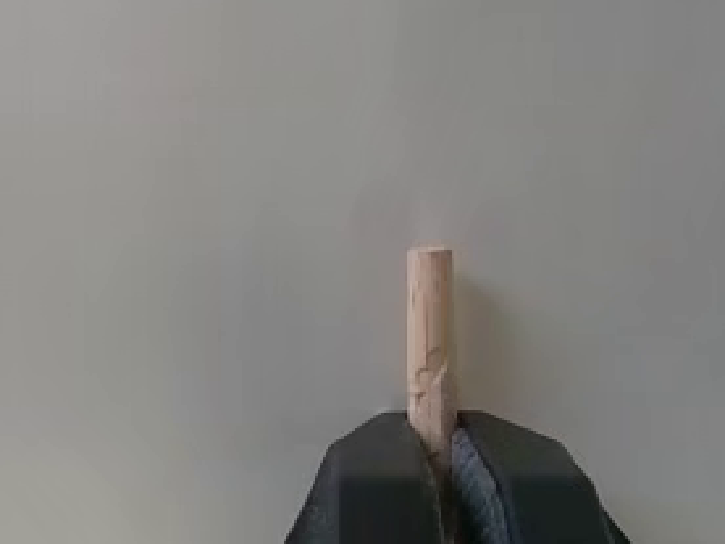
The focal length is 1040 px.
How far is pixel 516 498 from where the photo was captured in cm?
7.8

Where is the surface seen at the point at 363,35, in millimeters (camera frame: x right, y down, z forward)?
(0, -22, 99)

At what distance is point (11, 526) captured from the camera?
9.7cm

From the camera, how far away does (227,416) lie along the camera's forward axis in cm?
9.9

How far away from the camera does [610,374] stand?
103 millimetres

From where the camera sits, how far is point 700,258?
10.5cm

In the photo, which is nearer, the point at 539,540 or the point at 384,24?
the point at 539,540

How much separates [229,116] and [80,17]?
0.016m

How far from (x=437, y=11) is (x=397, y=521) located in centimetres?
5.0

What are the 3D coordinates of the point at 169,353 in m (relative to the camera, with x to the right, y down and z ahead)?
(-0.018, 0.008, 0.098)

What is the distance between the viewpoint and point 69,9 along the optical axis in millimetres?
96

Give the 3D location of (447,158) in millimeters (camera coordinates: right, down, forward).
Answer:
(8, -11, 100)

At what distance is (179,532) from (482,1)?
0.190 feet

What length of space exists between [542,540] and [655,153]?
4.6 cm

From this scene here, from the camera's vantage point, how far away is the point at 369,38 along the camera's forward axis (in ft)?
0.325

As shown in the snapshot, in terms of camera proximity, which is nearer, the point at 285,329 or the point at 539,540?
the point at 539,540

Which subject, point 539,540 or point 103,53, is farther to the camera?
point 103,53

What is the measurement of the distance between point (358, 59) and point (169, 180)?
0.068 feet

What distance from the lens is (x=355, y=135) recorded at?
0.099 metres

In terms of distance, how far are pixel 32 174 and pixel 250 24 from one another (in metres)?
0.024

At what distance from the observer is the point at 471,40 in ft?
0.329
